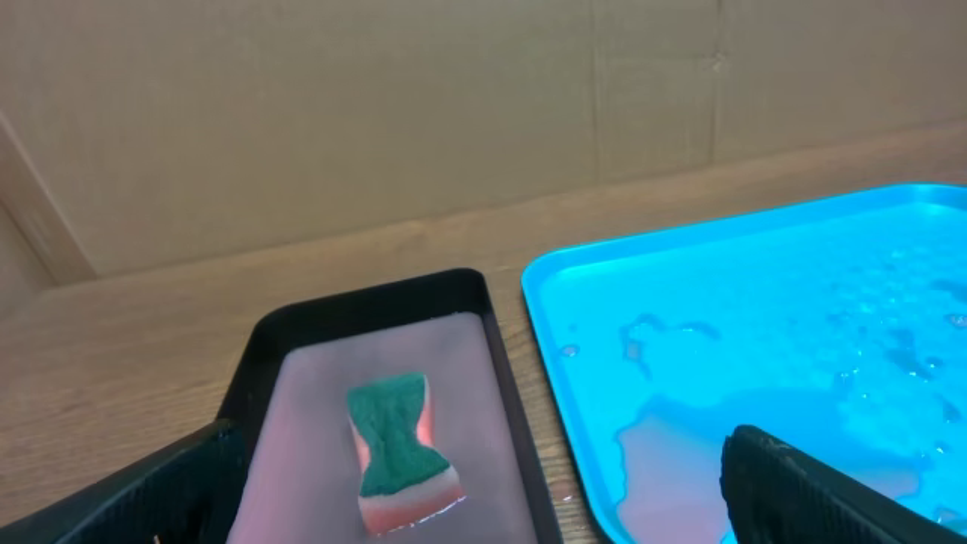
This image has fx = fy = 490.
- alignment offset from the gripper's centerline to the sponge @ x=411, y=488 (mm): left: 38, then down: 139
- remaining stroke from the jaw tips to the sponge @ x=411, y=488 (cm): 10.7
